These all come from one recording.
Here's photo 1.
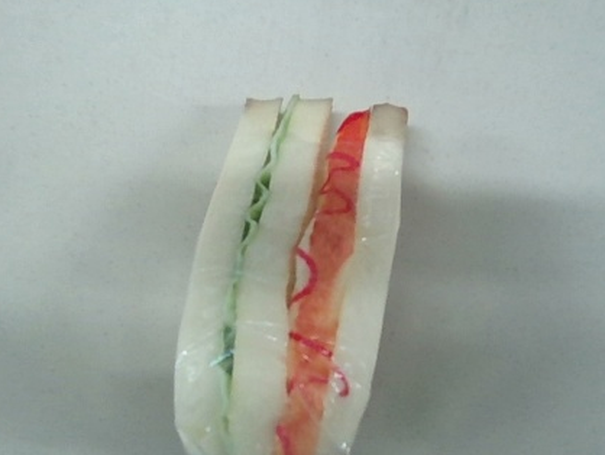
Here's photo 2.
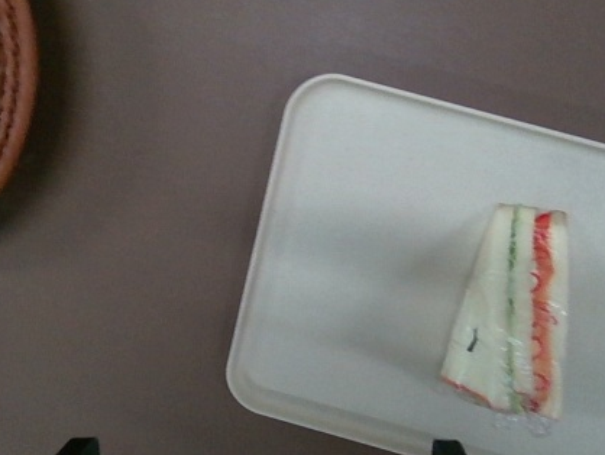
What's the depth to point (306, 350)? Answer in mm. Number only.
436
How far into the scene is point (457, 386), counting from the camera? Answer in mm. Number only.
413
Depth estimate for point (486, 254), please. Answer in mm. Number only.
397
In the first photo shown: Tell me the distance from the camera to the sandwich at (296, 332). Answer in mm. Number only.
123
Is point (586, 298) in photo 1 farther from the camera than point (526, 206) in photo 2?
no
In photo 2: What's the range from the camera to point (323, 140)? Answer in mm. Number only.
402
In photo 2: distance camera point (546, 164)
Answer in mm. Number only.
384
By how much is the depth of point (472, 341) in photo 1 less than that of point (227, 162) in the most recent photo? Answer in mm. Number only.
204
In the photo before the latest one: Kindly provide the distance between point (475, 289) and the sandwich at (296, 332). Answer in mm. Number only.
107
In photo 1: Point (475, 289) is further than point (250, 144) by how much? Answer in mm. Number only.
48
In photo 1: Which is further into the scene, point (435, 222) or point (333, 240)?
point (435, 222)
